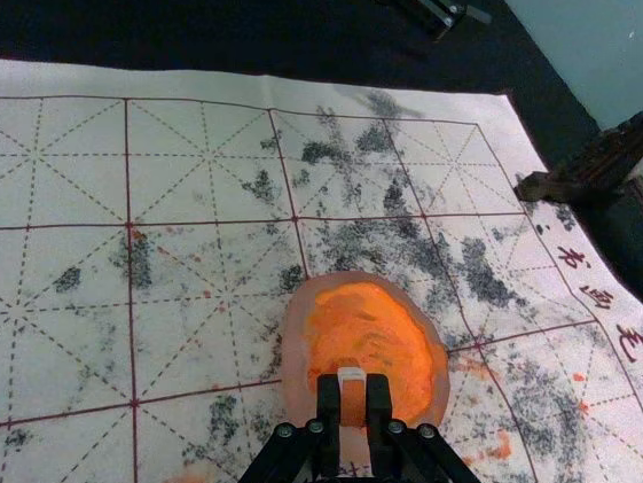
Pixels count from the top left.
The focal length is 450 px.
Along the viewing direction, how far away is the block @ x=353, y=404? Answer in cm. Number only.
15.0
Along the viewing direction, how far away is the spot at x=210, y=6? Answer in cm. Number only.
38.6
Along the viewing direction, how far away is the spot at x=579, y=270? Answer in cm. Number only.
33.9
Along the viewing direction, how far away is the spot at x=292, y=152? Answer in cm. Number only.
32.3
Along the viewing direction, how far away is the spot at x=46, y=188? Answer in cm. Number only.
25.4
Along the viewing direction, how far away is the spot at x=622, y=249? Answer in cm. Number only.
36.6
